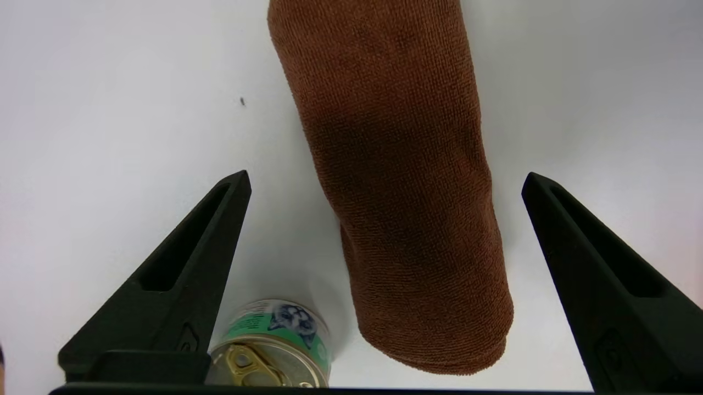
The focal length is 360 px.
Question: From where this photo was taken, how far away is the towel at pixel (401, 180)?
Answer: 0.123 metres.

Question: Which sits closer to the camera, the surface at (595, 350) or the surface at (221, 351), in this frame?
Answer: The surface at (595, 350).

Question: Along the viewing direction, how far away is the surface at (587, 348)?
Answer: 0.083 metres.

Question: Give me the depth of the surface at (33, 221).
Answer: 0.188 metres.

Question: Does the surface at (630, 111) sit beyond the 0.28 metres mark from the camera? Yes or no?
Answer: No.

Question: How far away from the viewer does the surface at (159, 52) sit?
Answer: 0.162 metres.

